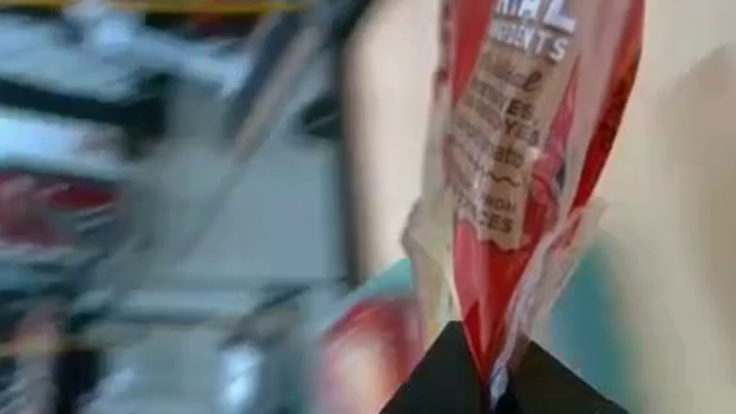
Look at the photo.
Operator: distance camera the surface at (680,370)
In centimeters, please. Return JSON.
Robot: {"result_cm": 26.1}
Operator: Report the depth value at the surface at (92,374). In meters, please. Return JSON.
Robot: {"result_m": 2.844}
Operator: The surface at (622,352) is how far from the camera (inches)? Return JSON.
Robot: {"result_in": 11.2}
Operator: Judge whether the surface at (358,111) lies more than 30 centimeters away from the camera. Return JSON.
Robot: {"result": true}
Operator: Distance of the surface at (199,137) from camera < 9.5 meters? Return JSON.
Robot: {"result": true}
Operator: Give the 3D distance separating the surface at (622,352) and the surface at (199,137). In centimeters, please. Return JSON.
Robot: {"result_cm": 468.3}
